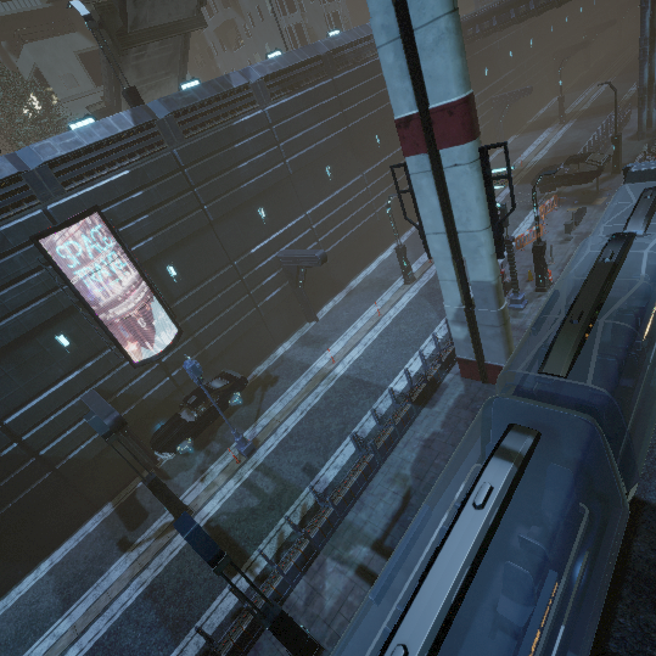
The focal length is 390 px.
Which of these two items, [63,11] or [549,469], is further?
[63,11]

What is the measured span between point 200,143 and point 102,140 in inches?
167

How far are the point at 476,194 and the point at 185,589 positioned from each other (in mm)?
15545

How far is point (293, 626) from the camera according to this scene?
936 centimetres

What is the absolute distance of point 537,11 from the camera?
2829 cm

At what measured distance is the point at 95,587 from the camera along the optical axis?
14410 mm

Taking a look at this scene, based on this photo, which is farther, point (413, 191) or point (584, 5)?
point (584, 5)

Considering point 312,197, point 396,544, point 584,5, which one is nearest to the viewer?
point 396,544

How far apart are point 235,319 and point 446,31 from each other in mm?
15869

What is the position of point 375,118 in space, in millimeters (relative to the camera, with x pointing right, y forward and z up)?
(3264, 26921, 14545)

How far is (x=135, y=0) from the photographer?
17849mm

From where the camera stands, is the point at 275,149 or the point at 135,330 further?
the point at 275,149

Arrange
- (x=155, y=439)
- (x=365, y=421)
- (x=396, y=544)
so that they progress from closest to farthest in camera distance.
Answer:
(x=396, y=544) → (x=365, y=421) → (x=155, y=439)

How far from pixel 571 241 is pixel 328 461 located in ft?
58.3

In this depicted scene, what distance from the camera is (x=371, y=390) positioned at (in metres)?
17.7

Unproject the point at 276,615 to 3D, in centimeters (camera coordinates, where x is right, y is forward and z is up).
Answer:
(-118, 894, -654)

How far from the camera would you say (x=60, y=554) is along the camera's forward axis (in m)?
16.4

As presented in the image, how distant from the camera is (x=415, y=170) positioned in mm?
11761

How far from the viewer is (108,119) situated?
16661mm

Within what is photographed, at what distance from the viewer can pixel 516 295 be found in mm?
18347

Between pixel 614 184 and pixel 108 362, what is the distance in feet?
101

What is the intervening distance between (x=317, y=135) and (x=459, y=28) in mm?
15508

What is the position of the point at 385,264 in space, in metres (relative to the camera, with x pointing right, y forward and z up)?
(4.05, 27.81, 4.54)
